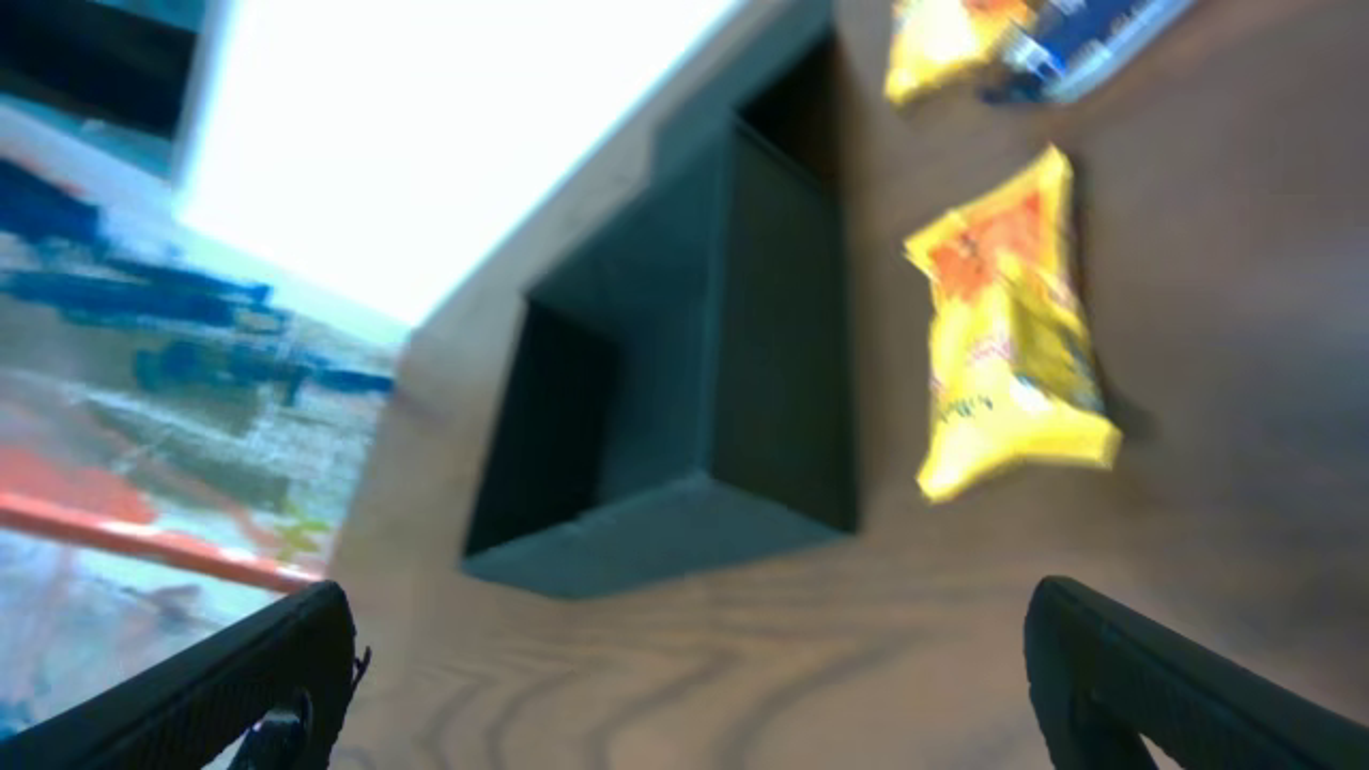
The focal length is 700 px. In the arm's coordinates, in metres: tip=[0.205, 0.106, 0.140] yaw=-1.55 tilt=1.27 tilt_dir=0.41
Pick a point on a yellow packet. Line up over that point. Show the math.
Yellow packet: pixel (1014, 386)
Spot straight below the gripper: (1153, 763)
Offset right in the image ≈ 0.011 m, after correcting for the viewing angle (in raw pixels, the point is left of the landing spot)
Offset up in the image ≈ 0.095 m
Image right, in the arm's axes = (cos(yaw), sin(yaw)) = (cos(-1.55), sin(-1.55)) = (0.021, -1.000)
Image up, in the arm's axes = (-sin(yaw), cos(yaw)) = (1.000, 0.021)
Move = offset right * image right + offset up * image up = 0.011 * (0.021, -1.000) + 0.095 * (1.000, 0.021) = (0.095, -0.009) m
Goal = tip + move = (0.205, 0.106) + (0.095, -0.009) = (0.300, 0.097) m
Length of the move = sqrt(0.095^2 + (-0.009)^2) = 0.095 m
Lined up to begin with (within 0.02 m)? 0.095 >= 0.02, so no
